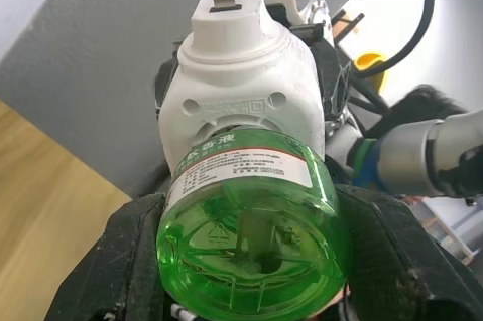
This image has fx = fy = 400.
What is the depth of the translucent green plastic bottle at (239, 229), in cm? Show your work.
Real size ≈ 3.9 cm
Opposite edges: (157, 243), (336, 213)
Size in pixels = sqrt((336 - 157)^2 + (243 - 213)^2) = 181 px
Depth = focal length * real size / size in pixels = 400 * 3.9 / 181 = 8.6 cm
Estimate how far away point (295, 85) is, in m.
0.11
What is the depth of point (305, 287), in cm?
9.3
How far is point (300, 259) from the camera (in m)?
0.09
